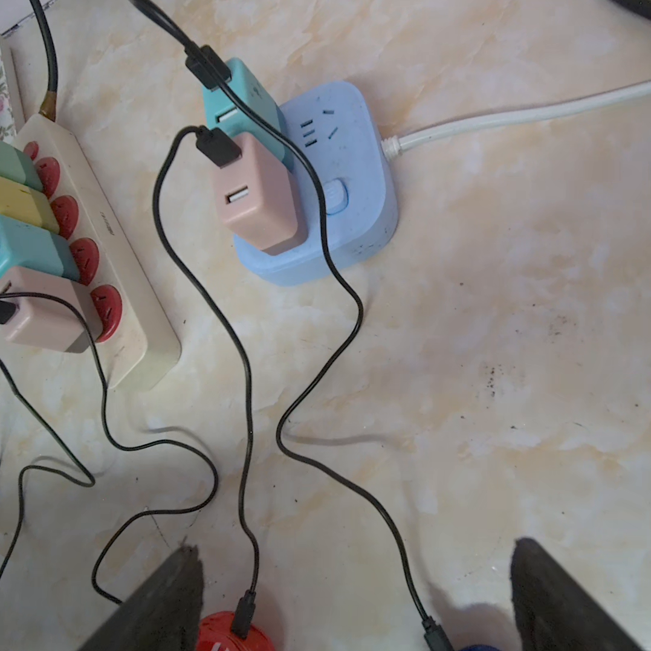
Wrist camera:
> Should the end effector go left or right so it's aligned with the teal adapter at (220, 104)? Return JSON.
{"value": "left"}
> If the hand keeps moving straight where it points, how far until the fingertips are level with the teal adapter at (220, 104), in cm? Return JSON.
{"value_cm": 16.6}
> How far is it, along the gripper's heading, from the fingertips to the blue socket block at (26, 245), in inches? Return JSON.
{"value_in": 7.4}
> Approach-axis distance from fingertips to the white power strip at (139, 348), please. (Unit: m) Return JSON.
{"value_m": 0.168}
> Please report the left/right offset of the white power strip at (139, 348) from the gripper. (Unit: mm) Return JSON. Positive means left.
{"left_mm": 142}
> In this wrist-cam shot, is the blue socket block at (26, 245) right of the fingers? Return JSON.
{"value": false}
